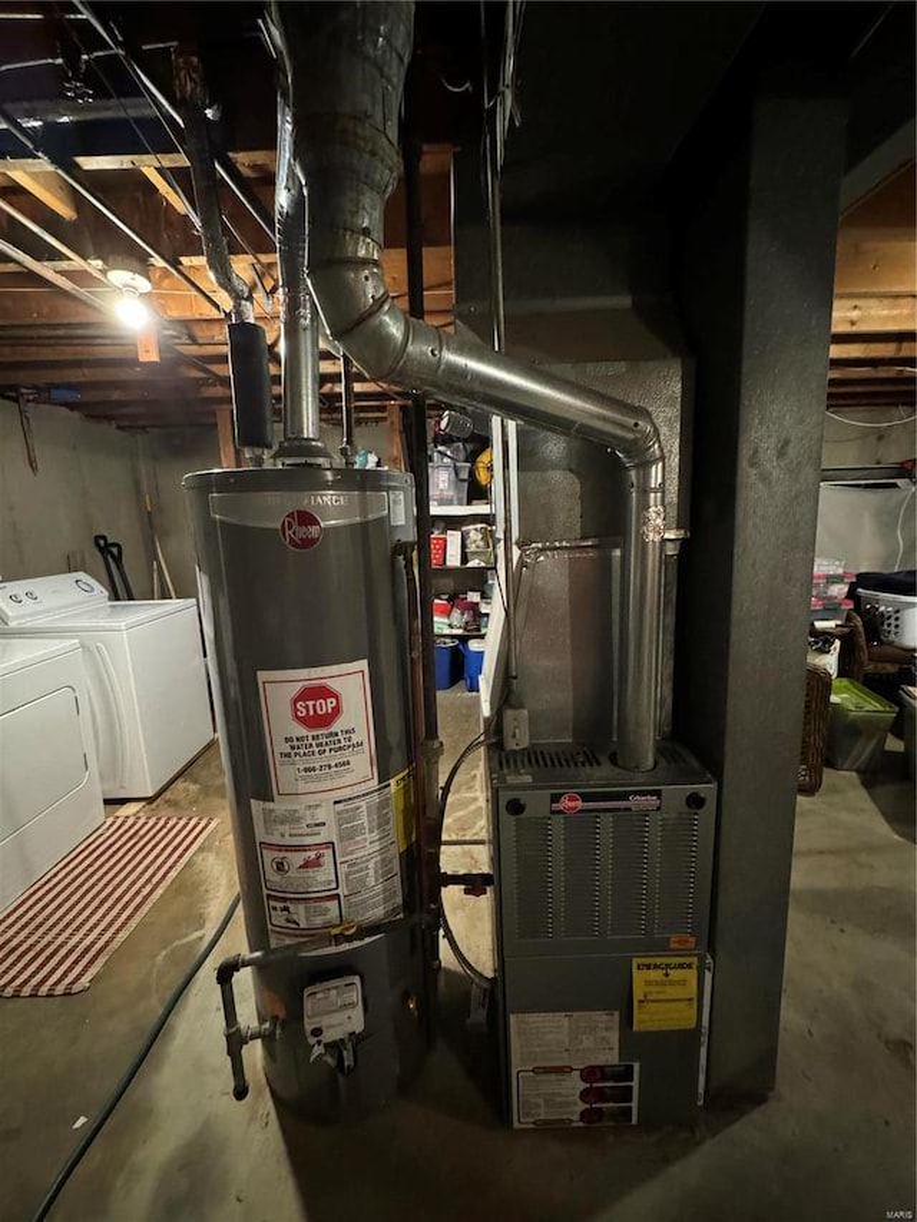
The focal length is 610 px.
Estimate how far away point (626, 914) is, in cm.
125.3
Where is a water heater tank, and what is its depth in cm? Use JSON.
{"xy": [321, 765], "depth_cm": 116.1}
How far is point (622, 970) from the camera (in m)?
1.270
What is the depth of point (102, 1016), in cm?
166.5
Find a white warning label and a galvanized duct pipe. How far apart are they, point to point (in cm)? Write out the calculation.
White warning label: pixel (328, 860), depth ≈ 120.2 cm
Galvanized duct pipe: pixel (297, 307), depth ≈ 122.9 cm
Gap in the image plane ≈ 109.8 cm
Depth gap = 122.9 - 120.2 = 2.7 cm
Distance = sqrt(gap in the image plane^2 + depth gap^2) = sqrt(109.8^2 + 2.7^2) = 109.8 cm
